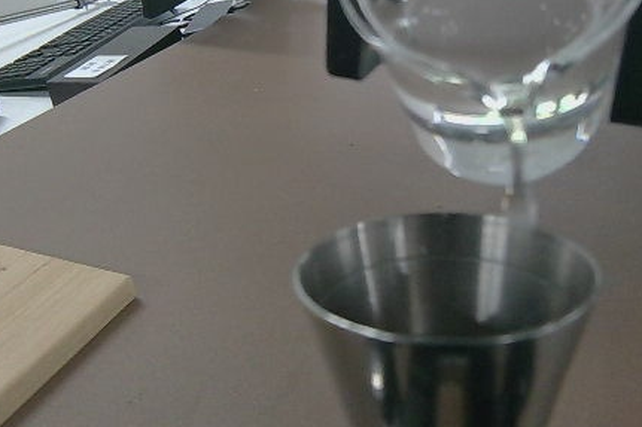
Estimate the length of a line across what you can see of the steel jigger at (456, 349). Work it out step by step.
Actual size ≈ 4.2 cm
Edges: (325, 349), (575, 349)
Apparent size = 575 − 325 = 250 px
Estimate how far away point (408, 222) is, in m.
0.132
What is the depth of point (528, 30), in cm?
12.3
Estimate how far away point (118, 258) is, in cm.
47.4
